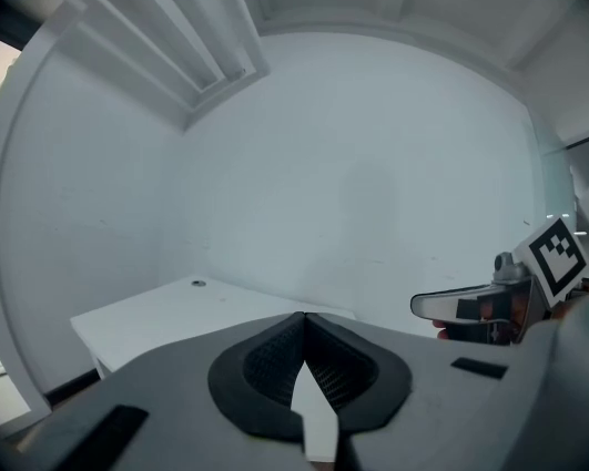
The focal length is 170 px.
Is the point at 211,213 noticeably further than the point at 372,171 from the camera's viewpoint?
Yes

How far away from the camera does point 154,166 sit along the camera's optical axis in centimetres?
79.9

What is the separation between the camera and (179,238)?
2.988ft

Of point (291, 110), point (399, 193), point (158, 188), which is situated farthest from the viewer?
point (158, 188)

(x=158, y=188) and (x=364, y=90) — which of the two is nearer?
(x=364, y=90)

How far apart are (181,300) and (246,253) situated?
37.2 centimetres

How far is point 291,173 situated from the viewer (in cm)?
76.9

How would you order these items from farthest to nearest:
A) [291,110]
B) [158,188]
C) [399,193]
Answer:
1. [158,188]
2. [291,110]
3. [399,193]

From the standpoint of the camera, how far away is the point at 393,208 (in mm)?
681

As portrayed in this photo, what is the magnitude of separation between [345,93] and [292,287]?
1.048 meters

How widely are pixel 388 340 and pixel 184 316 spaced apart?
1.909 ft

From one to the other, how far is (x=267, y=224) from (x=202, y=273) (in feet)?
1.591

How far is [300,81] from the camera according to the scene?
752mm

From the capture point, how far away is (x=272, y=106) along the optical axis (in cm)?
78.5

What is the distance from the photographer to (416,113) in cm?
63.1

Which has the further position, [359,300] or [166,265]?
[166,265]

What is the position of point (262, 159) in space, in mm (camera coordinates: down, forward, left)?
(-388, 797, 166)

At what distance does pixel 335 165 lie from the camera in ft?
2.387

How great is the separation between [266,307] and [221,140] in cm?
91.6

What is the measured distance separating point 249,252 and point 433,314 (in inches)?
30.55

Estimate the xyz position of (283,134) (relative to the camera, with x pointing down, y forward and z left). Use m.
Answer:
(-0.515, 0.774, 0.061)

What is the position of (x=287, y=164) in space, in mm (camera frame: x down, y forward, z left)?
(-344, 772, 34)

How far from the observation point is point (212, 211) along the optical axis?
2.817 feet
